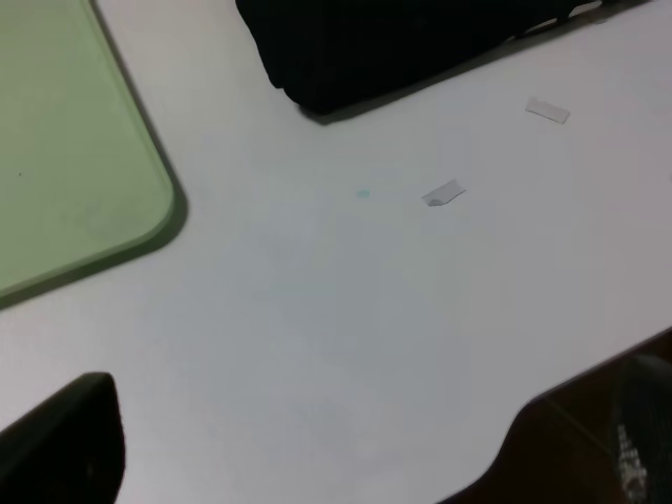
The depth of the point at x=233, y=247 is 0.402 metres.
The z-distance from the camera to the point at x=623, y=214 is 0.423 metres.
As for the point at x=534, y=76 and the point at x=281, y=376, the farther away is the point at x=534, y=76.
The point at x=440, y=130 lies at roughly 0.452 metres from the camera.
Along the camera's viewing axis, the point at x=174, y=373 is 0.362 metres out.
